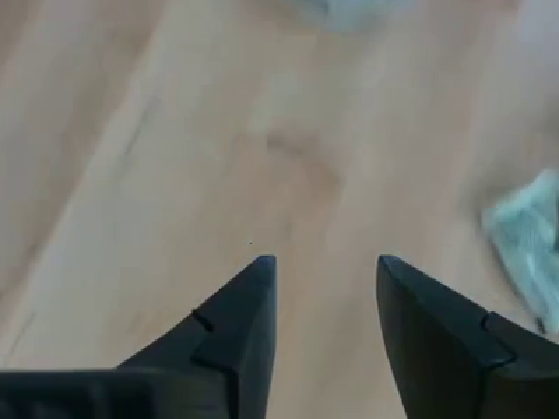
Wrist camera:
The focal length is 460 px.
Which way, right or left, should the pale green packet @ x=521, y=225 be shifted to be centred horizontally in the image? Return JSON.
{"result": "left"}
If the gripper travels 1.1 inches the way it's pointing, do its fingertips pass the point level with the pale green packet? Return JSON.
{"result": false}
